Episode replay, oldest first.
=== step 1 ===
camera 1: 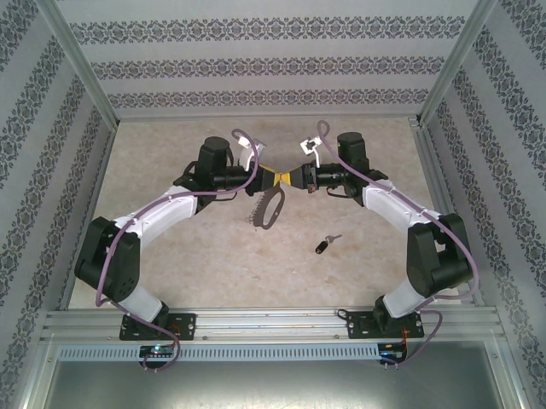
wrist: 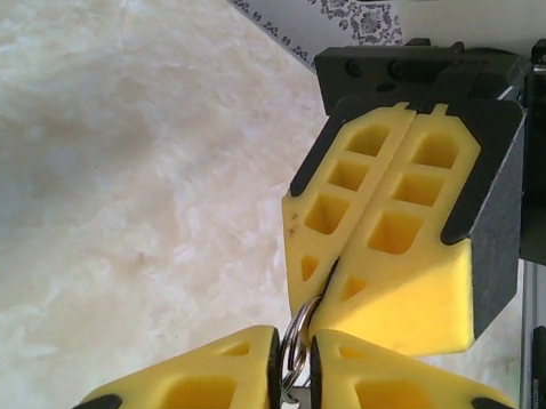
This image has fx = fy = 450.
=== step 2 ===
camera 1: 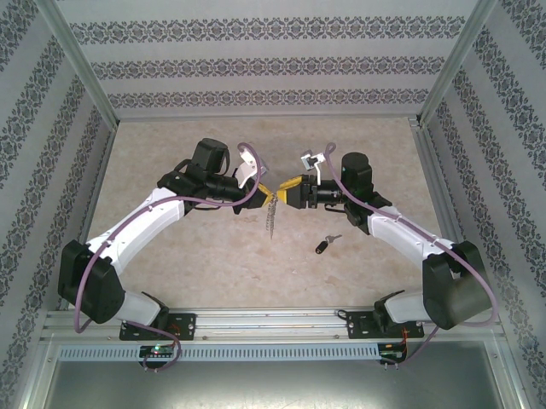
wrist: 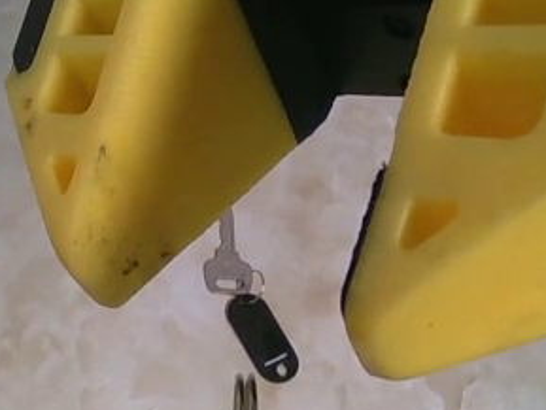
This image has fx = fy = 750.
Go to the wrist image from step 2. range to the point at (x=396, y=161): 0.080 meters
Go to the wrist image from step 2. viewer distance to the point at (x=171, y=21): 0.112 meters
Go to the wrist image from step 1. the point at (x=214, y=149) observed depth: 0.433 meters
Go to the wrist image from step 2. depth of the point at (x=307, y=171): 0.436 meters
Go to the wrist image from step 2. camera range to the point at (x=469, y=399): 0.386 meters
